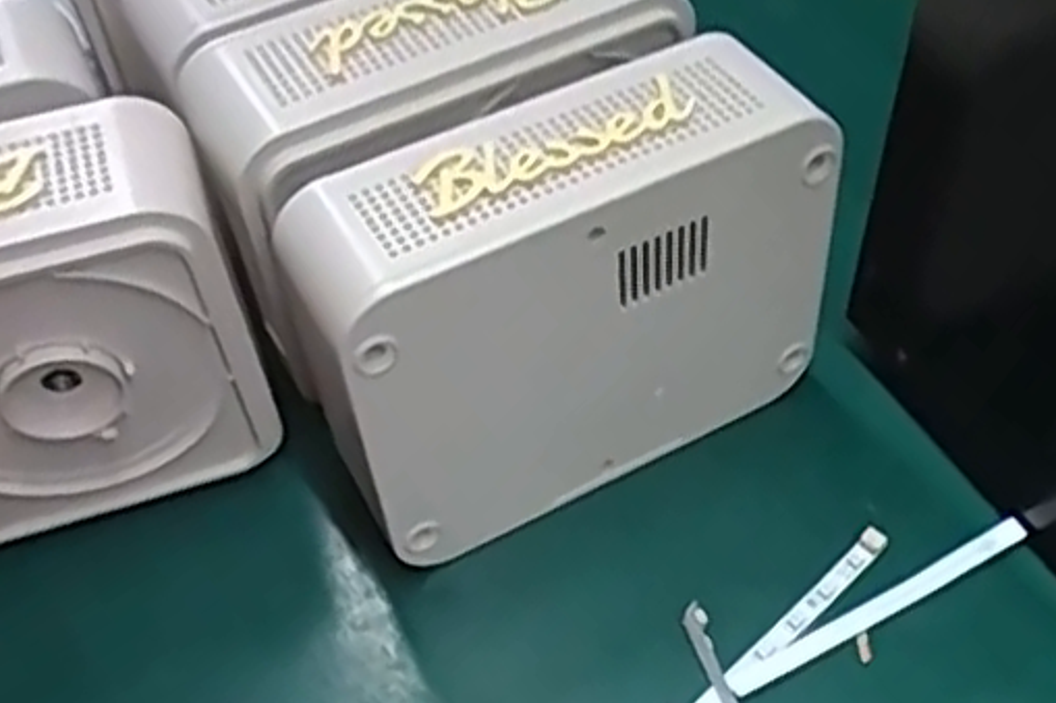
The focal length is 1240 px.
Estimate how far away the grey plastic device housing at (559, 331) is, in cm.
30.2
